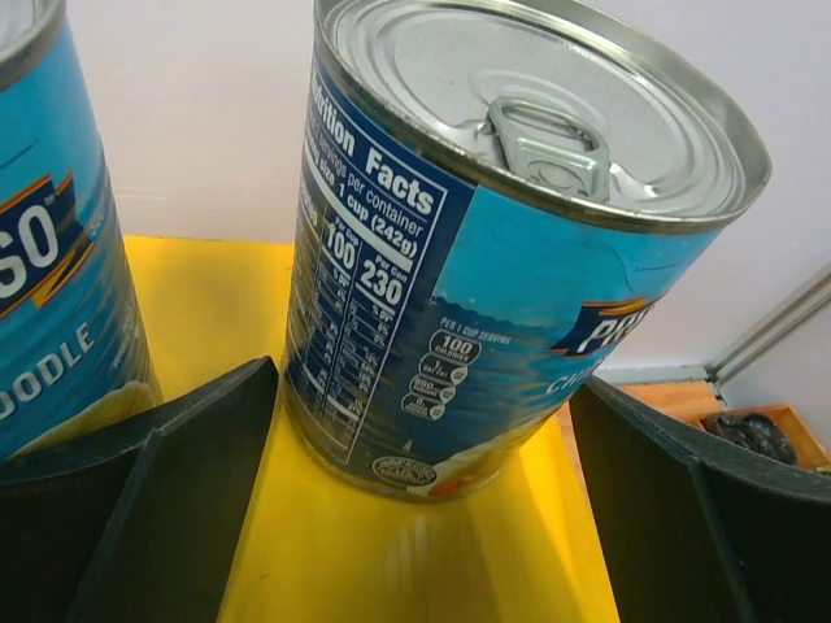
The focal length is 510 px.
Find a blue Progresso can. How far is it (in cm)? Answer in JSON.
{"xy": [503, 133], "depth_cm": 7.5}
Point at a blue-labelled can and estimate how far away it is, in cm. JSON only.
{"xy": [75, 375], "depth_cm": 8.4}
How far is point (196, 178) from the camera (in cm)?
35.5
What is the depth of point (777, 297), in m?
0.66
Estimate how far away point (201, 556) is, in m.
0.10
